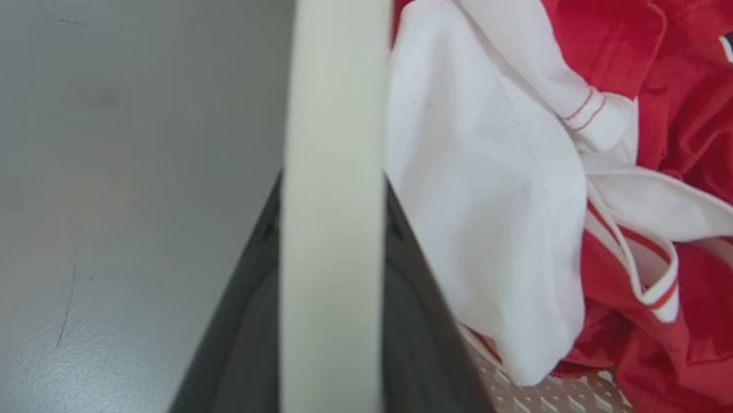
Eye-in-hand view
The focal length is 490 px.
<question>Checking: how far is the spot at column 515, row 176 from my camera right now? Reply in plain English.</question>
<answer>Its depth is about 142 millimeters.</answer>
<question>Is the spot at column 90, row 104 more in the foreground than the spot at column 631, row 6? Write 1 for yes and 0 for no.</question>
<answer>0</answer>
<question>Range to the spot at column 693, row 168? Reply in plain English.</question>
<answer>I'd say 199 millimeters.</answer>
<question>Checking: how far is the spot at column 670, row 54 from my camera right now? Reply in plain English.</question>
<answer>Estimated at 189 millimeters.</answer>
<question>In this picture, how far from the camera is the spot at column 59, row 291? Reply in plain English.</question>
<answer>The camera is 202 millimeters from the spot at column 59, row 291.</answer>
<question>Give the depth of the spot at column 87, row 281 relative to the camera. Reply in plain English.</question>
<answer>205 millimeters from the camera.</answer>
